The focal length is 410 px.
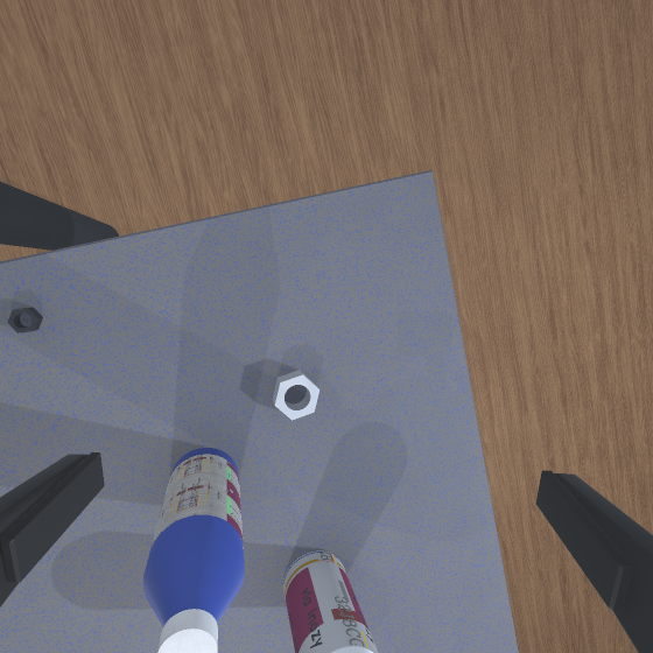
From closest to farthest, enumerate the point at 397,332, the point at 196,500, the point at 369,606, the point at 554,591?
the point at 196,500 < the point at 397,332 < the point at 369,606 < the point at 554,591

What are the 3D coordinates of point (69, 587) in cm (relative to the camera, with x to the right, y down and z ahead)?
(-23.6, 23.9, 37.9)

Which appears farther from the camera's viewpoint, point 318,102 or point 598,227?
point 598,227

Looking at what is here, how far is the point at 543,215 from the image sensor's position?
145.0 cm

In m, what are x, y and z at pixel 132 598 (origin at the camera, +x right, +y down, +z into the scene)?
(-0.185, 0.259, 0.394)

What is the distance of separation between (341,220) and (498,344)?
1244 millimetres

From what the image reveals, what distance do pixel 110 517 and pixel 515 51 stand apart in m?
1.657

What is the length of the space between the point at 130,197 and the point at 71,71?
33.3 cm

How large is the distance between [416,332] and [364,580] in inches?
10.87

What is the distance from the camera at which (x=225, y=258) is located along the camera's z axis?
1.230 feet

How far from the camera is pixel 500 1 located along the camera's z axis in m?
1.314

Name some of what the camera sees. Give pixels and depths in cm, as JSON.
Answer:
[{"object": "bottle", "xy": [196, 552], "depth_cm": 25.5}, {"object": "nut", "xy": [301, 406], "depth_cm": 39.7}, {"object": "can", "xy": [324, 608], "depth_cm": 35.7}]

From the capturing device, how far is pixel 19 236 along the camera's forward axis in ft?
2.014

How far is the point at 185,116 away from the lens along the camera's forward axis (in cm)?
114.4

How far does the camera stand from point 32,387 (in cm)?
35.1

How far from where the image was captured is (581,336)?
155.4 cm

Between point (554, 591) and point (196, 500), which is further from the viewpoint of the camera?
point (554, 591)

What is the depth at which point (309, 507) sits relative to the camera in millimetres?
426
